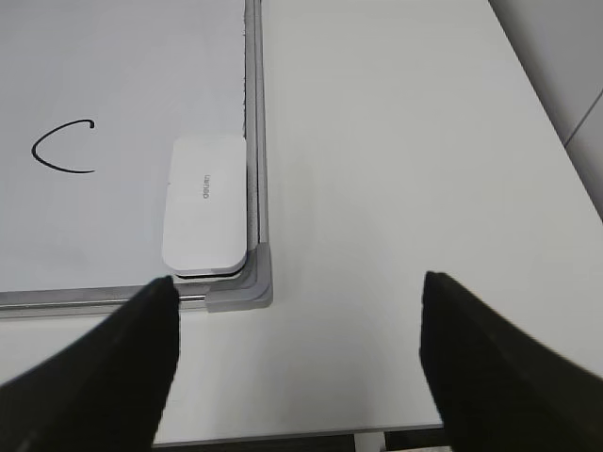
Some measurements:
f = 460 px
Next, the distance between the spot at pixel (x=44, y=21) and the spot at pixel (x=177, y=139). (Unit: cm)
Around 27.8 cm
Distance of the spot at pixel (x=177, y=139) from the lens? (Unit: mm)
Around 390 mm
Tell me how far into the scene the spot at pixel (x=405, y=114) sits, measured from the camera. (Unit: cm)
Around 46.2 cm
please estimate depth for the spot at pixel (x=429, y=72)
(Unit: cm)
Around 50.1 cm
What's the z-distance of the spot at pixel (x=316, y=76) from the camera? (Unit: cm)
Around 49.2 cm
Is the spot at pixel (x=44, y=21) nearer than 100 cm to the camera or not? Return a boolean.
True
